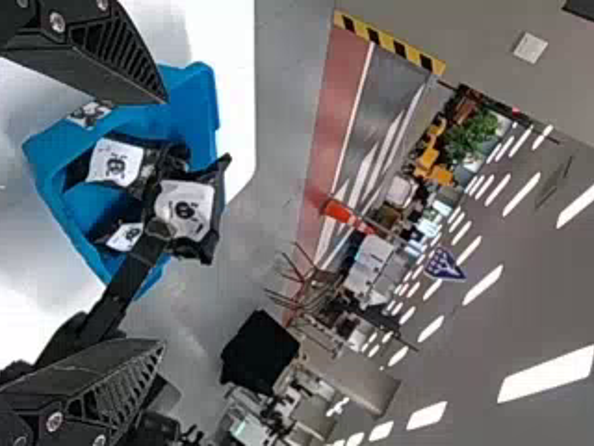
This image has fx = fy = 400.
| further back: the spot at pixel <84, 132> or the spot at pixel <522, 277> | spot at pixel <522, 277> |
| camera range to the spot at pixel <342, 300> (meters) | 7.69 |
| the spot at pixel <385, 131> to the spot at pixel <171, 361> dist (meters) | 4.23 |
